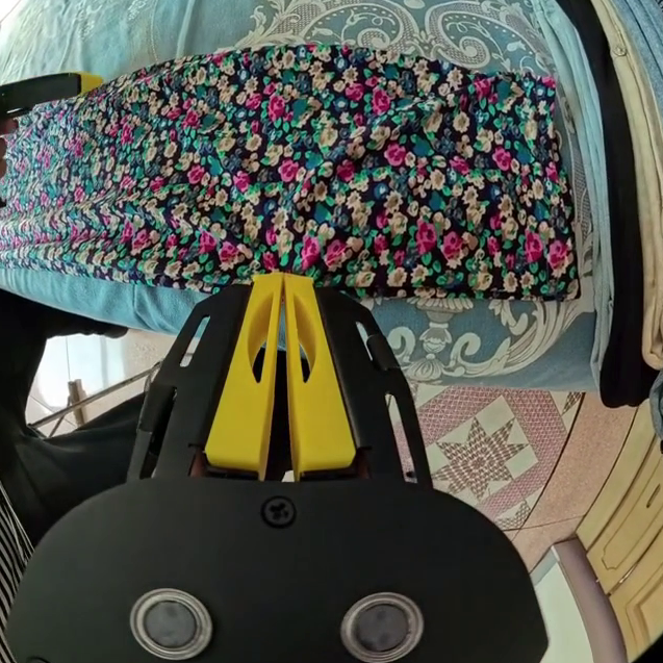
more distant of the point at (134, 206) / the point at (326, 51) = the point at (134, 206)
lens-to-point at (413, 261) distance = 166 mm
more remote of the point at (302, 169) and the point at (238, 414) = the point at (302, 169)
